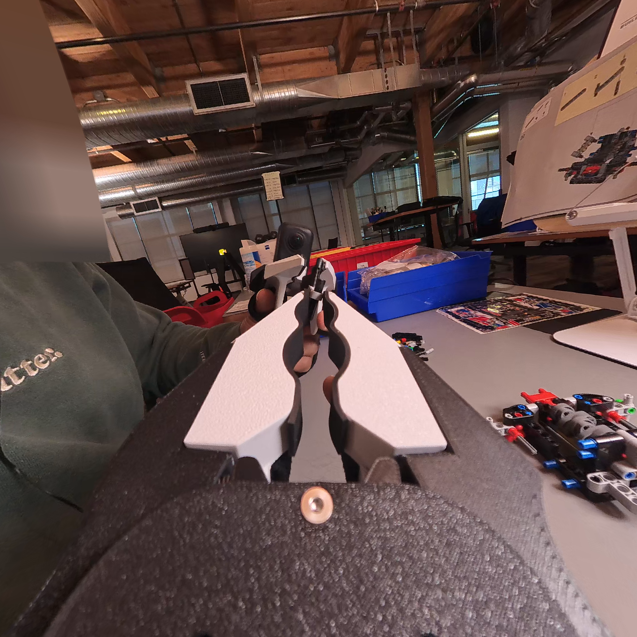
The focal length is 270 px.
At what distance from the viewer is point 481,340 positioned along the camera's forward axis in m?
0.42

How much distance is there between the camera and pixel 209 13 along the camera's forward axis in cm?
281.8

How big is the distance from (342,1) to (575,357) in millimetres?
4526

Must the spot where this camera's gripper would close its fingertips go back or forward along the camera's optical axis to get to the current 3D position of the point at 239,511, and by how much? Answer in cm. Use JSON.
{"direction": "back", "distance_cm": 10.4}

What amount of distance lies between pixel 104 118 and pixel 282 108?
6.551 ft

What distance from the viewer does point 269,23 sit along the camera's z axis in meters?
2.37

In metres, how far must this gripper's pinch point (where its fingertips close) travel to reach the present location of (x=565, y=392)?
0.29

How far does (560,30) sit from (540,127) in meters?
4.95

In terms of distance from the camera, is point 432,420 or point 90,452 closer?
point 432,420

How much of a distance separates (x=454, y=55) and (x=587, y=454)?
5522 mm

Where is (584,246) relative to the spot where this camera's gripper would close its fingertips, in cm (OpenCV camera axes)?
(145.2, -38.0, 130.7)

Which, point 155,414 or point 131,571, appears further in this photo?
point 155,414

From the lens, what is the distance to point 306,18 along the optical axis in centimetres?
240.3

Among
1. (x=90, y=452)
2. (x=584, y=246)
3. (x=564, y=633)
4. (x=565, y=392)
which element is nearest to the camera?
(x=564, y=633)

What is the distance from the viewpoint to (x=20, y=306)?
0.685 feet

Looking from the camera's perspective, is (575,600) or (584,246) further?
(584,246)

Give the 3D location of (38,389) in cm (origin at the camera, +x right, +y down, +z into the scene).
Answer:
(-20.1, 5.1, 19.2)

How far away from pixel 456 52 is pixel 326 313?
5.65 metres

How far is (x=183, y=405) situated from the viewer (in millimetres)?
73

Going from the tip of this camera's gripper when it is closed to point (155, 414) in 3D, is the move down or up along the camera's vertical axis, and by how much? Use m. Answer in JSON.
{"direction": "down", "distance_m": 0.040}

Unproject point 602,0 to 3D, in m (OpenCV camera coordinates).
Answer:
(2.988, -3.344, 2.807)

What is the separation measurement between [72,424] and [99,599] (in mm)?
236

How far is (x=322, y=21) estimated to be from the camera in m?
3.22

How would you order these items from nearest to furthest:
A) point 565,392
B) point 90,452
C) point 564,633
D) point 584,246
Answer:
point 564,633, point 90,452, point 565,392, point 584,246

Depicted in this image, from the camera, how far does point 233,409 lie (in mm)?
72

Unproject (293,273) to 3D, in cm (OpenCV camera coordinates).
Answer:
(-1.9, -3.5, 20.9)

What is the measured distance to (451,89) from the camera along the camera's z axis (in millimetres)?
3681
